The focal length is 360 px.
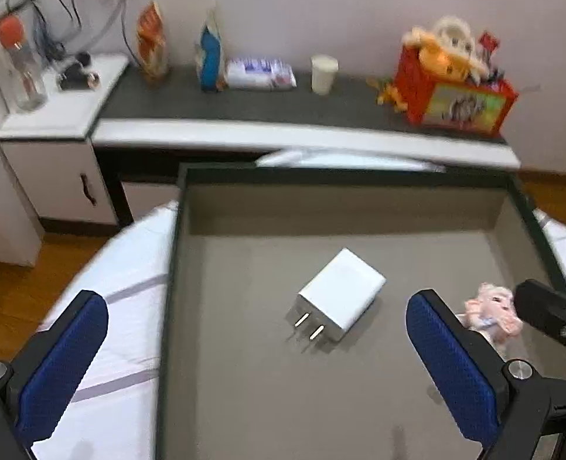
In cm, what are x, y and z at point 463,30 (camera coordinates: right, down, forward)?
(46.5, -47.8, 72.1)

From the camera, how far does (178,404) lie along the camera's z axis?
0.613ft

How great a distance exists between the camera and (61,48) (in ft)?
2.90

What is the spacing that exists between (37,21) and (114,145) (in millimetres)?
551

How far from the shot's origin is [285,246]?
0.899ft

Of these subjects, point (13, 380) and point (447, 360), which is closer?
point (13, 380)

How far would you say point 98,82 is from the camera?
828 millimetres

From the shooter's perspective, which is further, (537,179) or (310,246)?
(537,179)

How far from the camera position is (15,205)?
860 mm

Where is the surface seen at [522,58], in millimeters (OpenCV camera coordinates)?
(888, -578, 985)

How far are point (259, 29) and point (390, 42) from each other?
406 mm

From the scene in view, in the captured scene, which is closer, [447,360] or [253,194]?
[447,360]

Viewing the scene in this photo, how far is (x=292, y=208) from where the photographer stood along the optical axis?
274 millimetres

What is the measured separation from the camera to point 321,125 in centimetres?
87.8

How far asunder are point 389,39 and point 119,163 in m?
0.87

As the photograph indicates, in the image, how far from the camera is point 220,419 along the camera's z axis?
0.641 ft

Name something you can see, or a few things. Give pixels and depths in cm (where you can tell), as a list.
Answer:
- white striped cloth (116, 333)
- white plug-in charger (342, 295): 22.9 cm
- grey tray (321, 449): 19.0 cm
- doll (494, 313): 20.4 cm

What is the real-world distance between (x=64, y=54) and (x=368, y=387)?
120.1 cm
